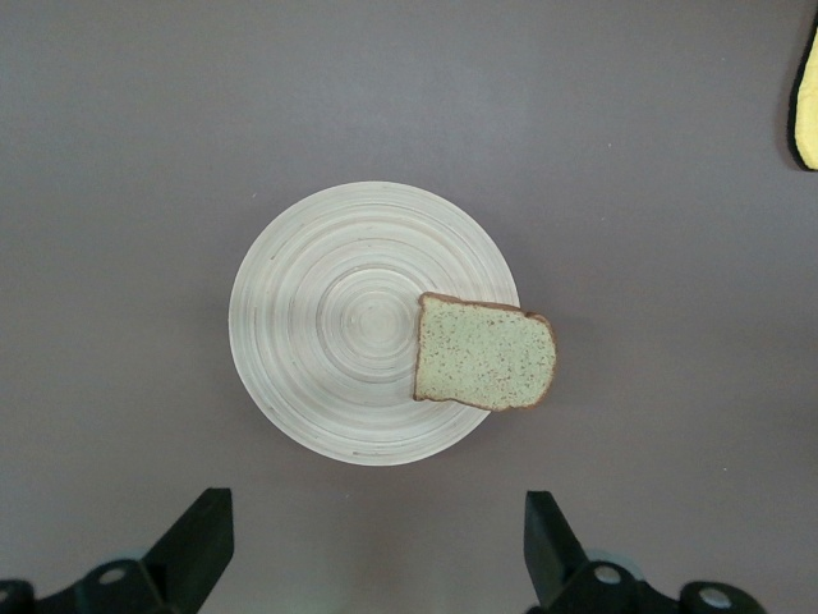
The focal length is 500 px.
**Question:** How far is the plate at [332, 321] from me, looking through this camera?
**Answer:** 53.4 cm, roughly.

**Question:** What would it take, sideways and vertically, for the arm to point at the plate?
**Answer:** 7.7 cm to the left and 2.0 cm up to line up with the plate.

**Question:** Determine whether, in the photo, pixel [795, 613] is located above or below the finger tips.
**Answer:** In the photo, pixel [795, 613] is below the finger tips.

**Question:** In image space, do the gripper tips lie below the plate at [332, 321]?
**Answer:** Yes.

